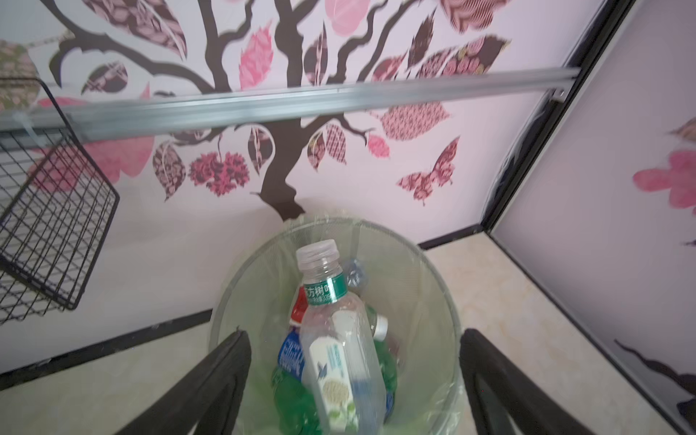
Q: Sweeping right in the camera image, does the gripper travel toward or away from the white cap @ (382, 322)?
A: toward
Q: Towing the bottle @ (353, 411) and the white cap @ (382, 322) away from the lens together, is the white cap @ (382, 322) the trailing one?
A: no
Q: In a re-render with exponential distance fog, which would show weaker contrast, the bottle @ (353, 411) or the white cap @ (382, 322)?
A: the white cap
